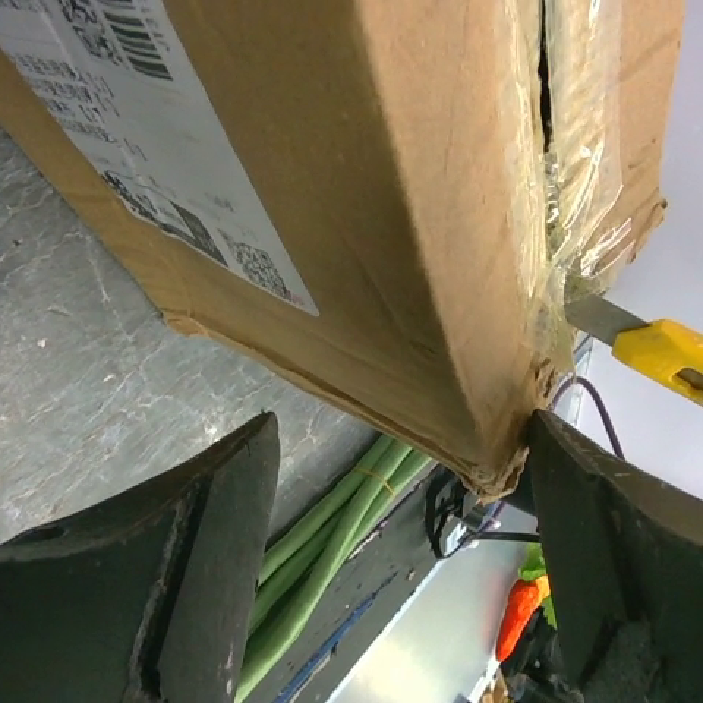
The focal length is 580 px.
[request] From the wrist camera's view, which side of the yellow cutter handle faces away from the gripper: right or left?
[reply] Right.
[request] If this image were split down the middle into two tiles, which tile would lack the yellow cutter handle, left or right?
[reply] Left.
